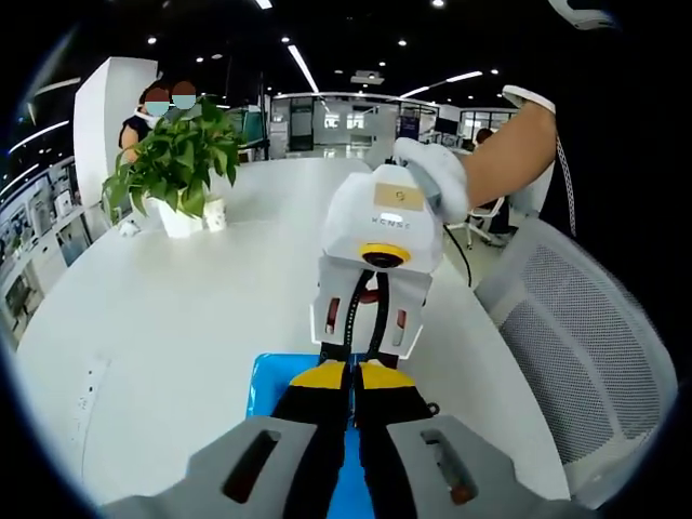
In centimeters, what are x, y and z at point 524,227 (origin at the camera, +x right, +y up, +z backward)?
(27.0, 4.8, -26.9)

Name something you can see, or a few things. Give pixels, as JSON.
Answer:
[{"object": "mesh office chair", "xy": [584, 325]}]

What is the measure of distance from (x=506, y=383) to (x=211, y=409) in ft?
1.087

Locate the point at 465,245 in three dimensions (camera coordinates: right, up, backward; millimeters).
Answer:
(1105, 125, -1951)

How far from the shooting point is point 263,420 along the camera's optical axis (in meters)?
0.051

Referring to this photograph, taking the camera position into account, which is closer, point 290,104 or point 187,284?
point 187,284

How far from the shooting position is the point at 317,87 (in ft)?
14.778

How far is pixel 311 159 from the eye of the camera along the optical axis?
4.715ft

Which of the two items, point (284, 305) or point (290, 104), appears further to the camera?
point (290, 104)

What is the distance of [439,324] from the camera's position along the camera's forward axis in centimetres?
28.1

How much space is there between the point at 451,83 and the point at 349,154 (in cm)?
302.3

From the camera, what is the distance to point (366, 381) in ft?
0.301

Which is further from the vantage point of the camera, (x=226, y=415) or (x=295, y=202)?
(x=295, y=202)

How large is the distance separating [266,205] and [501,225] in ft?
7.406

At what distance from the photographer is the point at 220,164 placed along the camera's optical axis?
417mm

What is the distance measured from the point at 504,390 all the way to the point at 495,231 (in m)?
2.321

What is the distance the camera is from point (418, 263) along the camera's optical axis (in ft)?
0.402

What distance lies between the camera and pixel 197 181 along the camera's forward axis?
1.272ft
